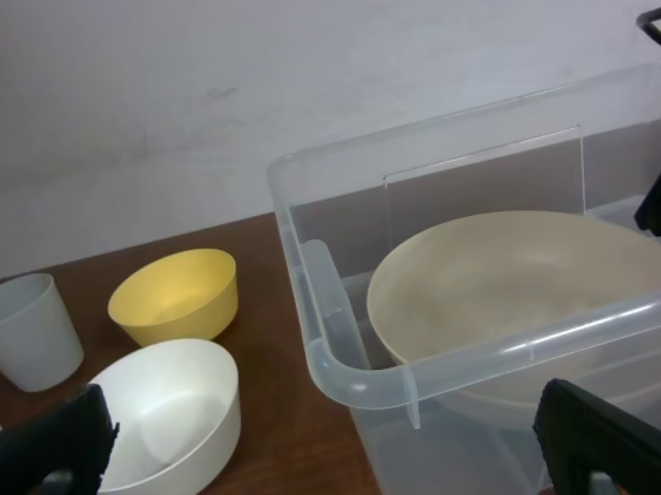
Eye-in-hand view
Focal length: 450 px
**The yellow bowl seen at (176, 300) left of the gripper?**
yes

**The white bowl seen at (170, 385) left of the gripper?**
yes

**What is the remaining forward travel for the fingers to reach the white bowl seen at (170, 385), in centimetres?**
18.7 cm.

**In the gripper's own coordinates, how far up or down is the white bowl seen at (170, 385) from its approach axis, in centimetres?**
Down 17.1 cm.

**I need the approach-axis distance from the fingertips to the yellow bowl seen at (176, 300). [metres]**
0.307 m.

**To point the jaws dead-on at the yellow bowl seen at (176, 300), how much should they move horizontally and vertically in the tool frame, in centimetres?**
Left 15.3 cm; down 17.1 cm.

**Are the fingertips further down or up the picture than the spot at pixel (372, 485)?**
Up.

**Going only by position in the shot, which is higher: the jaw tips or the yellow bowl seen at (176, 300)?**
The yellow bowl seen at (176, 300).

